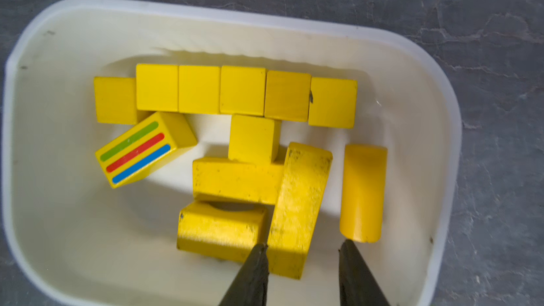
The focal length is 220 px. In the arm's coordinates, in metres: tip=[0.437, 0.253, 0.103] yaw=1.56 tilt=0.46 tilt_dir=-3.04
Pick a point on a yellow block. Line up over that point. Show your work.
Yellow block: at (309, 161)
Where the gripper would land: (306, 212)
Offset right in the image ≈ 0.002 m
Offset up in the image ≈ 0.033 m
Image right, in the arm's axes = (cos(yaw), sin(yaw)) = (cos(1.56), sin(1.56)) = (0.011, 1.000)
Image up, in the arm's axes = (-sin(yaw), cos(yaw)) = (-1.000, 0.011)
Move = offset right · image right + offset up · image up = 0.002 · (0.011, 1.000) + 0.033 · (-1.000, 0.011) = (-0.033, 0.002) m
Goal = tip + move = (0.437, 0.253) + (-0.033, 0.002) = (0.404, 0.255) m
Distance to move = √((-0.033)² + 0.002²) = 0.033 m
Lined up to begin with (within 0.02 m)? 0.033 ≥ 0.02, so no
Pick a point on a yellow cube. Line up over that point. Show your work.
Yellow cube: at (333, 98)
Where the gripper would land: (306, 212)
Offset right in the image ≈ 0.017 m
Offset up in the image ≈ 0.073 m
Image right, in the arm's axes = (cos(yaw), sin(yaw)) = (cos(1.56), sin(1.56)) = (0.011, 1.000)
Image up, in the arm's axes = (-sin(yaw), cos(yaw)) = (-1.000, 0.011)
Move = offset right · image right + offset up · image up = 0.017 · (0.011, 1.000) + 0.073 · (-1.000, 0.011) = (-0.073, 0.018) m
Goal = tip + move = (0.437, 0.253) + (-0.073, 0.018) = (0.364, 0.271) m
Distance to move = √((-0.073)² + 0.018²) = 0.075 m
Lined up to begin with (within 0.02 m)? 0.075 ≥ 0.02, so no
